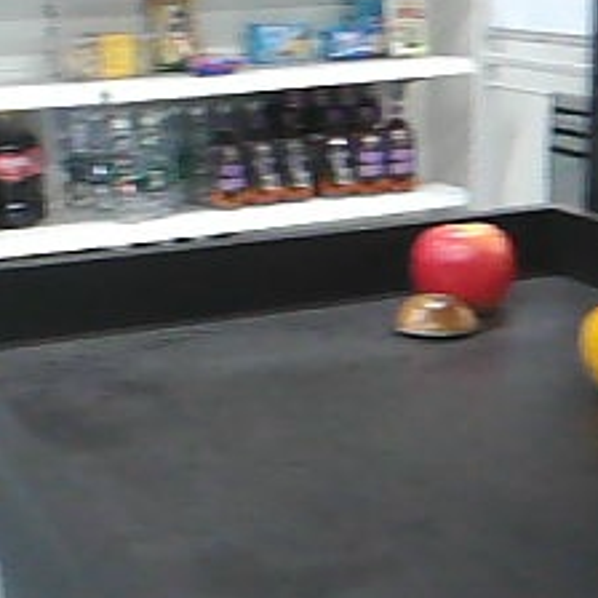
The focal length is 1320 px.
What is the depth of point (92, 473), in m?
0.906
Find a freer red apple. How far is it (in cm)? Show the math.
Location: (465, 260)
Edge pixels: (412, 266), (513, 266)
Size in pixels = 513 − 412 = 101 px
True size ≈ 9.5 cm
Distance = focal length × true size ÷ size in pixels = 1320 × 9.5 ÷ 101 = 124.2 cm
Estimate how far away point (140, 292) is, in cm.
122.9
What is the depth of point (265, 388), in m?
1.067
